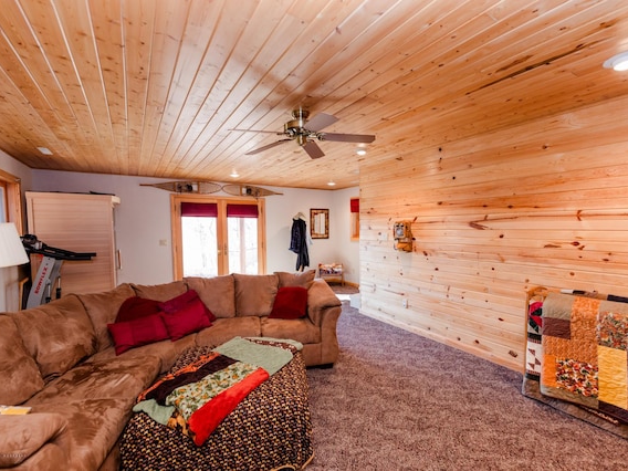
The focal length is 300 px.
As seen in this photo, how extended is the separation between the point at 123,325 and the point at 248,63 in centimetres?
235

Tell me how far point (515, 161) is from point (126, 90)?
10.9 feet

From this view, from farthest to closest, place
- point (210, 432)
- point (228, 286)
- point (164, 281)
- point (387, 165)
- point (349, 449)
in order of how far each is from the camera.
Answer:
point (164, 281)
point (387, 165)
point (228, 286)
point (349, 449)
point (210, 432)

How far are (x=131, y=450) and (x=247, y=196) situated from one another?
205 inches

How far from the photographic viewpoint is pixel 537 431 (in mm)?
2086

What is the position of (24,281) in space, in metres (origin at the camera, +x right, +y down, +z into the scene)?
(-3.37, 0.54, 3.51)

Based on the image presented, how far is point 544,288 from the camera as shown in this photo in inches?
105

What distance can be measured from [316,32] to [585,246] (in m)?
2.66

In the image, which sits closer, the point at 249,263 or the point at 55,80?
the point at 55,80

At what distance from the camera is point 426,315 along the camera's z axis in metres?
3.80

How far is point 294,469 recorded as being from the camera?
1.77 metres

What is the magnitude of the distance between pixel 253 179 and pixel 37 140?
3178 mm

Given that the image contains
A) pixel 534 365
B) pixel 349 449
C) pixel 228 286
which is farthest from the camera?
pixel 228 286

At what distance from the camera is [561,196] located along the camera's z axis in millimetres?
2591

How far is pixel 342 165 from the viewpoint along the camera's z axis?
4.52 meters

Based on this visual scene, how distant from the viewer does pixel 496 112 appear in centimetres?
253

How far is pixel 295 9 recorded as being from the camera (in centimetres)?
128

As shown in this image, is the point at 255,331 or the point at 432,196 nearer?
the point at 255,331

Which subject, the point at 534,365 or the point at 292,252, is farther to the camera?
the point at 292,252

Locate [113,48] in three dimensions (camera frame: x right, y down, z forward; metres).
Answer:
(-1.03, -0.96, 1.54)

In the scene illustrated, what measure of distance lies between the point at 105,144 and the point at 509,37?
148 inches

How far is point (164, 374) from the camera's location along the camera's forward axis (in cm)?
244

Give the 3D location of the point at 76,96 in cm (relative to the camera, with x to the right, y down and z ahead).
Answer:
(-167, -97, 211)
